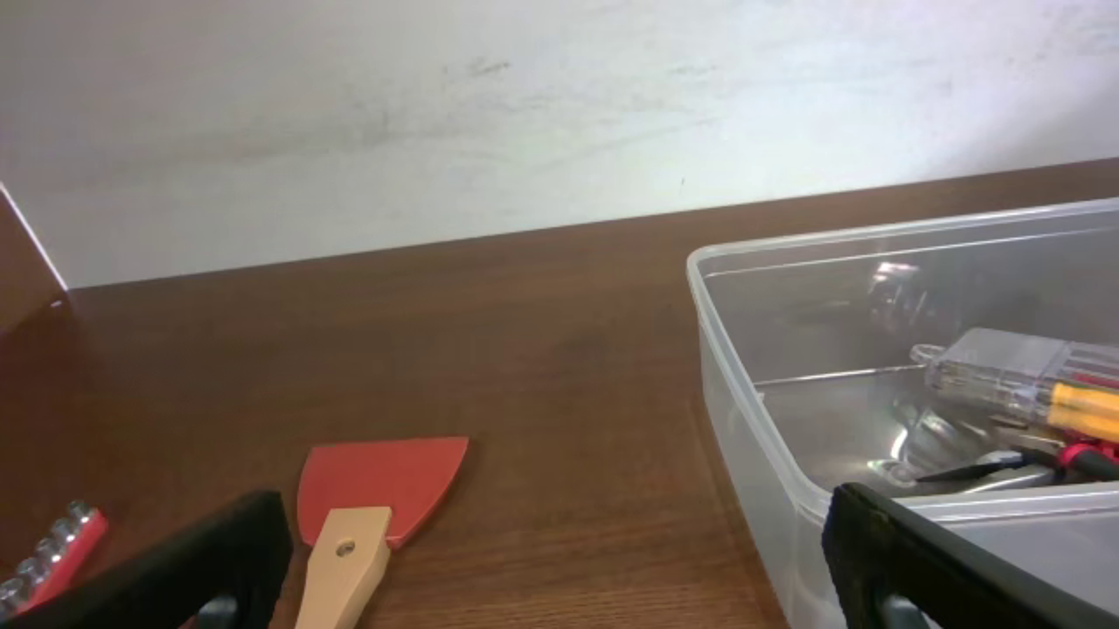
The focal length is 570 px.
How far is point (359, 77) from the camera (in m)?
0.55
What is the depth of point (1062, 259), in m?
0.33
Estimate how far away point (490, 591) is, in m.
0.27
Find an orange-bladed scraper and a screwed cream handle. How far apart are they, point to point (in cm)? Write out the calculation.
Orange-bladed scraper: pixel (375, 483), depth ≈ 31.6 cm
Screwed cream handle: pixel (347, 561), depth ≈ 26.8 cm
Gap in the image plane ≈ 2.4 cm
Depth gap = 31.6 − 26.8 = 4.8 cm
Distance = √(gap in the image plane² + depth gap²) = √(2.4² + 4.8²) = 5.4 cm
